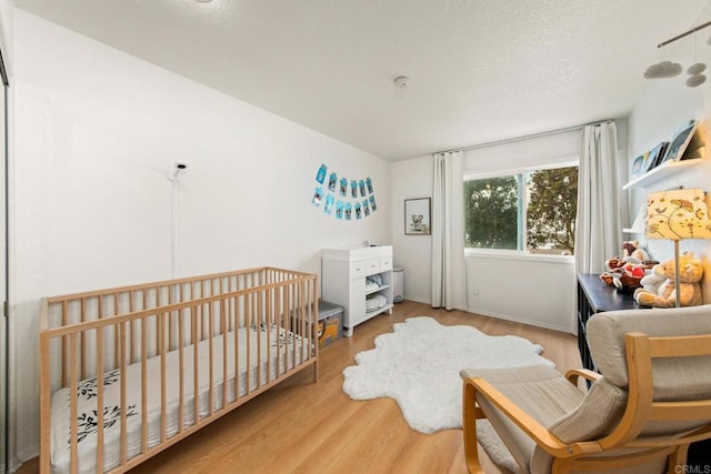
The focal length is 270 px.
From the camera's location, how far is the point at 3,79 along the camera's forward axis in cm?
132

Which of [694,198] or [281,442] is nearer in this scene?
[694,198]

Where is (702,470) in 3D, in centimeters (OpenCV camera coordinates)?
(140, 94, 110)

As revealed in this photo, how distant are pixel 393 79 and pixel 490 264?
2743mm

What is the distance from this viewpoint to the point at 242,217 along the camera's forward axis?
8.24ft

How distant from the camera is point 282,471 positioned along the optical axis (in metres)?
1.37

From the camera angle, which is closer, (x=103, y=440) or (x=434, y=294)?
(x=103, y=440)

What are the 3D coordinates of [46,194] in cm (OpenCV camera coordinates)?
(-173, -24, 153)

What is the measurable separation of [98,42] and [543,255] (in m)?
4.44

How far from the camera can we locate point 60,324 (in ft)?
5.05

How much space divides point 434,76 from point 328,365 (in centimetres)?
249

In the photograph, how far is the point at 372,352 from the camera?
102 inches

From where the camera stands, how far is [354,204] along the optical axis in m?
3.86

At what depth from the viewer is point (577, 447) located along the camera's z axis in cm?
79

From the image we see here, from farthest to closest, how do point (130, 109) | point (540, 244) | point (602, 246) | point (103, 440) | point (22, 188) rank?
point (540, 244) > point (602, 246) > point (130, 109) > point (22, 188) > point (103, 440)

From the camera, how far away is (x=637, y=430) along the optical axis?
722 mm

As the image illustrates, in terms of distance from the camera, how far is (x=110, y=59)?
1.75m

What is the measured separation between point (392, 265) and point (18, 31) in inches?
153

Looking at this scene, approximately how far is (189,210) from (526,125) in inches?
134

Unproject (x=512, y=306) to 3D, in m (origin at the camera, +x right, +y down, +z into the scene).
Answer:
(2.02, 0.90, 3.52)

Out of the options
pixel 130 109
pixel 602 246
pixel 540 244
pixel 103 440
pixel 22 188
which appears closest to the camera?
pixel 103 440

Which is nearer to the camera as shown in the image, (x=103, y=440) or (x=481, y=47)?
(x=103, y=440)

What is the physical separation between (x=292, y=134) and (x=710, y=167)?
9.82 ft
